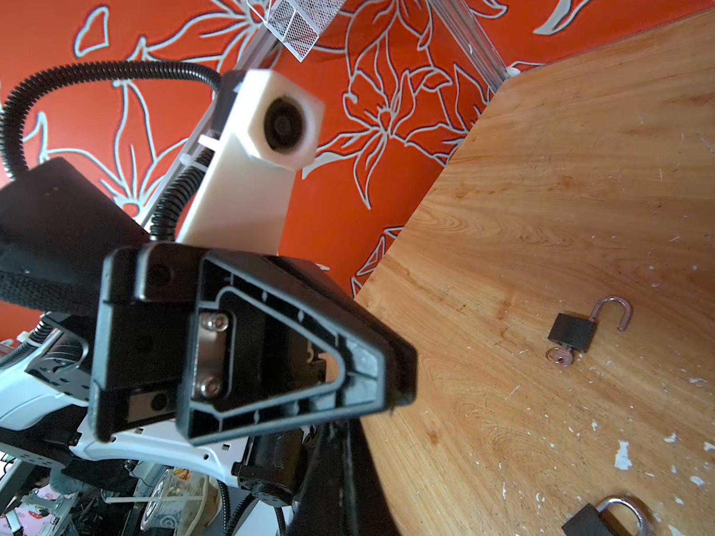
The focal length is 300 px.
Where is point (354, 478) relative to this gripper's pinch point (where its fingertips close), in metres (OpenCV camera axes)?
(0.005, -0.003, -0.026)

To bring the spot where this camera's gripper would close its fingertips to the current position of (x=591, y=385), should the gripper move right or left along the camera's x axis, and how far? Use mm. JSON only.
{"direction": "right", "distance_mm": 214}

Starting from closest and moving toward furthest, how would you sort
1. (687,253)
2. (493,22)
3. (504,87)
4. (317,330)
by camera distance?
(317,330)
(687,253)
(493,22)
(504,87)

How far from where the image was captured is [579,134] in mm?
438

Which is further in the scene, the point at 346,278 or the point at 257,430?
the point at 346,278

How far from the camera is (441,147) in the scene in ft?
2.343

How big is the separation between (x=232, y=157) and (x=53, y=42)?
0.601m

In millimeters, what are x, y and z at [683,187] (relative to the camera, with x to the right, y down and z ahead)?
(316, -74, 309)

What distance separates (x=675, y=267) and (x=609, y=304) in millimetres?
56

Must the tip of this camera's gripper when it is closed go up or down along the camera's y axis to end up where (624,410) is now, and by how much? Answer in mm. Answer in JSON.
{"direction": "down", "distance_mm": 60}

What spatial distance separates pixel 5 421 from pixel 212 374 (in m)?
0.349

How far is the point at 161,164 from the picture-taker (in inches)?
20.73

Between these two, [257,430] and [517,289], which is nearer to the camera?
[257,430]

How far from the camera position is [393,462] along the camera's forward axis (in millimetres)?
390

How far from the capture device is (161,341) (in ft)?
0.351

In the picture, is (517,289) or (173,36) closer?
(517,289)

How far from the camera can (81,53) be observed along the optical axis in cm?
45.0

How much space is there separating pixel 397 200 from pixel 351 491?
681 millimetres

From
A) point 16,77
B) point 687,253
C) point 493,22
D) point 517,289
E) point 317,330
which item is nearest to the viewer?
point 317,330

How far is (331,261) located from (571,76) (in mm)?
539

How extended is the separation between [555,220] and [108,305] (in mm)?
453

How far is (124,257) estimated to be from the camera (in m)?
0.102

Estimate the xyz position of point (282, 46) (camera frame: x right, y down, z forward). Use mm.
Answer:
(-142, -390, 548)

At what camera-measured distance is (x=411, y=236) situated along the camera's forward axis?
0.632 m

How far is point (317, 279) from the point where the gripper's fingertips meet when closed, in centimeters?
4.9

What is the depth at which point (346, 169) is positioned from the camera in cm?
65.3

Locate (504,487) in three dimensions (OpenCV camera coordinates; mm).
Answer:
(135, 190, 292)
